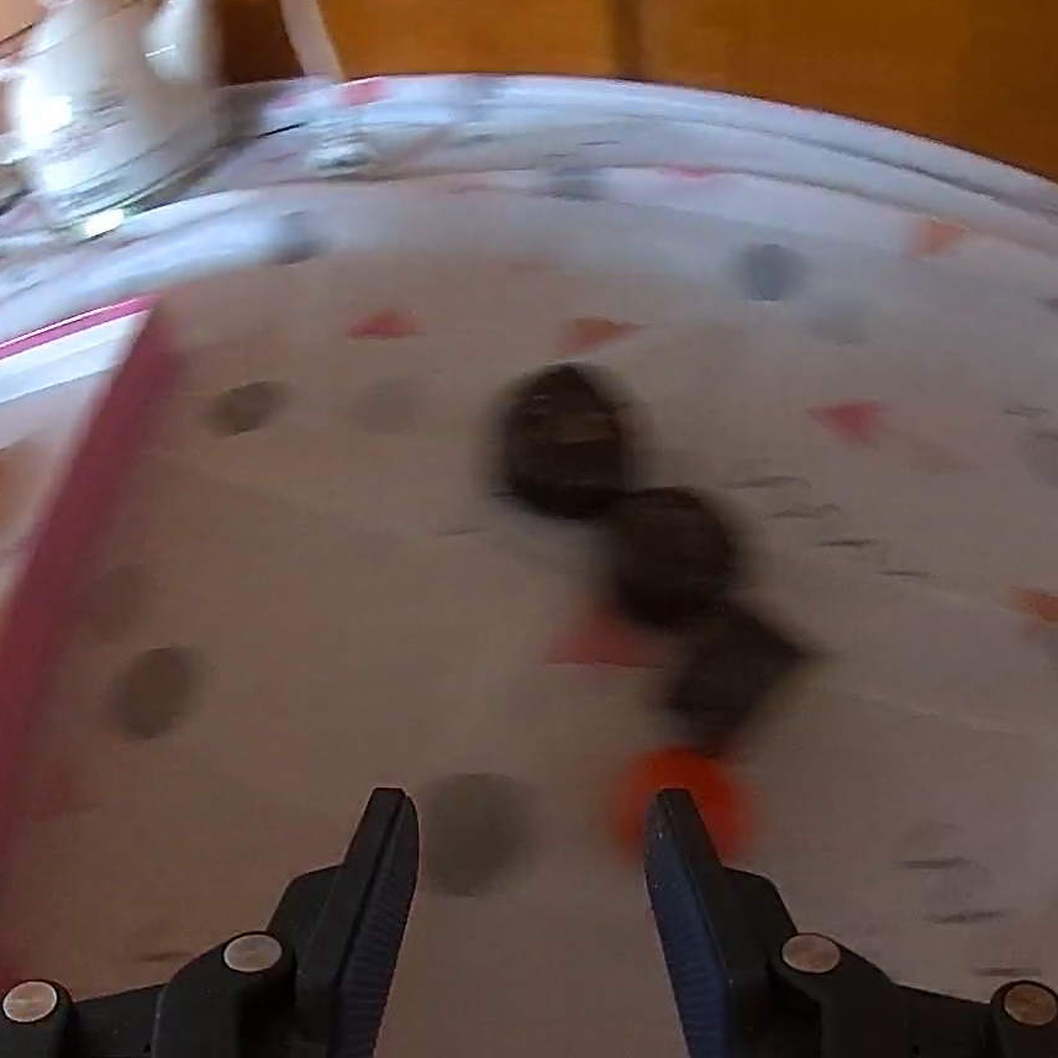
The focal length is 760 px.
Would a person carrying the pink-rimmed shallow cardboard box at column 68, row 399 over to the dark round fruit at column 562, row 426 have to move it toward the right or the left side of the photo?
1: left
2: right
2: right

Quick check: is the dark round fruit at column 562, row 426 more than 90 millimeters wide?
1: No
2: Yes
1: No

